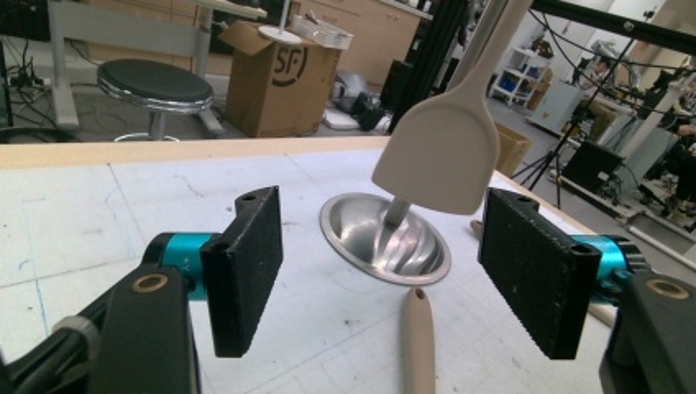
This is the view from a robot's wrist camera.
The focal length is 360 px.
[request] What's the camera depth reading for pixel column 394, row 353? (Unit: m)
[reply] 0.26 m
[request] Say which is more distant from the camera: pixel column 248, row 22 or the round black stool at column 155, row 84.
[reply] Pixel column 248, row 22
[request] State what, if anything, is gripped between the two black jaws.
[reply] Nothing is gripped between the jaws.
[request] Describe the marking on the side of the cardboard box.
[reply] It has a dark round logo with the letters SF.
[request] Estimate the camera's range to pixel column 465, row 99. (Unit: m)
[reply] 0.27 m
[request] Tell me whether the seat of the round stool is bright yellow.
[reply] No, the seat of the stool is dark.
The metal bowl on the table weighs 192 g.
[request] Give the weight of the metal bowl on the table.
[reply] The metal bowl weighs 192 g.
